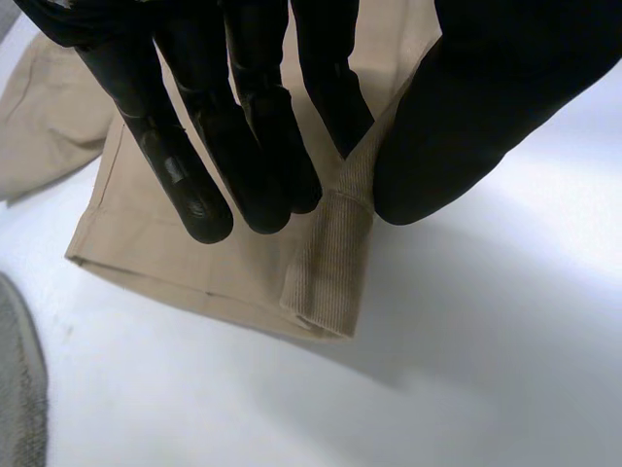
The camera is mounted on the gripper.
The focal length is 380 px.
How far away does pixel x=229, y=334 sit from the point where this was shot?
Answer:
I'd estimate 8.7 inches.
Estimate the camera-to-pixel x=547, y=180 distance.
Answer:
Depth: 7.7 inches.
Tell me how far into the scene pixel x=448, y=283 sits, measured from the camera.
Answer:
About 7.6 inches.
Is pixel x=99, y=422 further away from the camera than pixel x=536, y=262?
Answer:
yep
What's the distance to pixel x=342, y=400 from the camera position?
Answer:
7.4 inches or so.
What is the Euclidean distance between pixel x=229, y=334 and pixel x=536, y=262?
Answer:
Best guess: 6.6 inches.
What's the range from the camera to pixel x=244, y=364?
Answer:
That's 8.3 inches.
